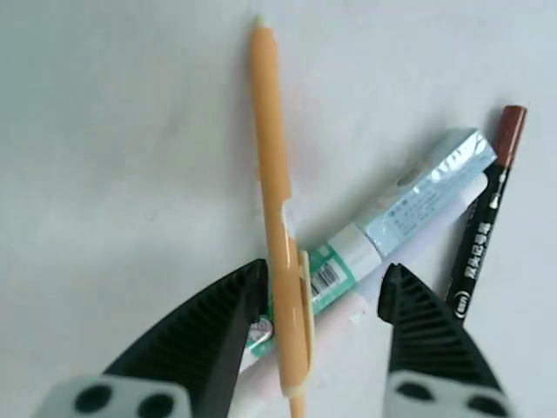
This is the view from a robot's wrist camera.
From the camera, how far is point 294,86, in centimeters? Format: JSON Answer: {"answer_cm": 15.6}
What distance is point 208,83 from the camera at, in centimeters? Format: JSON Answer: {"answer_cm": 15.0}
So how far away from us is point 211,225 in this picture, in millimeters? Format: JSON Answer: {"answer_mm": 158}
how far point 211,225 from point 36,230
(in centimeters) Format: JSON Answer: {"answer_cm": 6.4}
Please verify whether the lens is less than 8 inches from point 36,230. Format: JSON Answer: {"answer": true}
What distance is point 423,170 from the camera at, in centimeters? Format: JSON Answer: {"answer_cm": 16.4}
